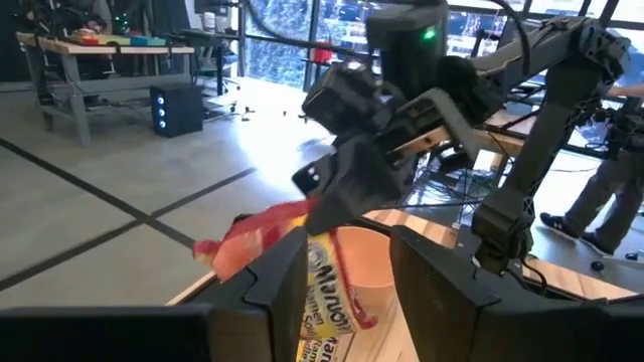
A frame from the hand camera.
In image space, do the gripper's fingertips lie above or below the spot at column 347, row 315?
In the picture, the gripper's fingertips are above the spot at column 347, row 315.

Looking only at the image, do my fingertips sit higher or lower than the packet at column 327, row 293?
In the image, the fingertips appear higher than the packet at column 327, row 293.

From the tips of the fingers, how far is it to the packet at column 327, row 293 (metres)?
Around 0.122 m to the packet at column 327, row 293.

